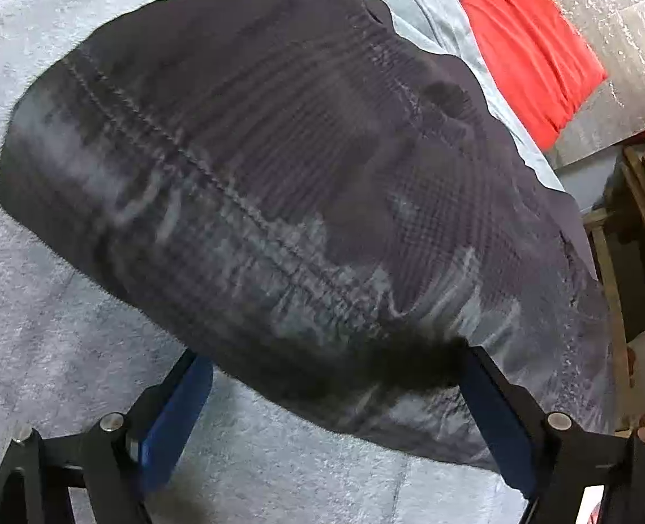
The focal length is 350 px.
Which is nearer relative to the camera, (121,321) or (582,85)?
(121,321)

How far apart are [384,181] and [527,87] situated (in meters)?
0.69

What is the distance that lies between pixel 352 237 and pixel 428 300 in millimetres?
34

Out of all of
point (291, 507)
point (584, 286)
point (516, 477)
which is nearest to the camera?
point (516, 477)

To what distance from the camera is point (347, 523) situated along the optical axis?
0.12 m

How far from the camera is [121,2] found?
126 millimetres

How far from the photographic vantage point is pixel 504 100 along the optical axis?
0.52 metres

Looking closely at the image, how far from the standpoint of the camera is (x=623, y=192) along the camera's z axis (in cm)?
78.5

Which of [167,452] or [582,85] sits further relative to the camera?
[582,85]

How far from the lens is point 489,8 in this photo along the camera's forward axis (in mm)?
511

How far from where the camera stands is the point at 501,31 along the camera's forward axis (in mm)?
521

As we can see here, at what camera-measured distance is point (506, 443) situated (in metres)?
0.07

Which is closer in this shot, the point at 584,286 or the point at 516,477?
the point at 516,477

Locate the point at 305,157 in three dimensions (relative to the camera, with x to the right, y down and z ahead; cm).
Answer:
(-0.5, -3.0, 9.6)

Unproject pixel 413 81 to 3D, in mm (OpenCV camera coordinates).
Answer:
(46, -92, 154)

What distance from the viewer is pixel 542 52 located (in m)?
0.55

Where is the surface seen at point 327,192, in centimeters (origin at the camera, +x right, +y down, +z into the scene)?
(0.1, -1.9, 9.6)

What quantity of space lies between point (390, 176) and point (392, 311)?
4.8cm

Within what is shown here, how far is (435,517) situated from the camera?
0.15 meters

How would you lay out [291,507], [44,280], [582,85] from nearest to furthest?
[44,280], [291,507], [582,85]

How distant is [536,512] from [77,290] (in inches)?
5.25

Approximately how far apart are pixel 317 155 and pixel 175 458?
94mm

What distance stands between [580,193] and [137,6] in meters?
1.25
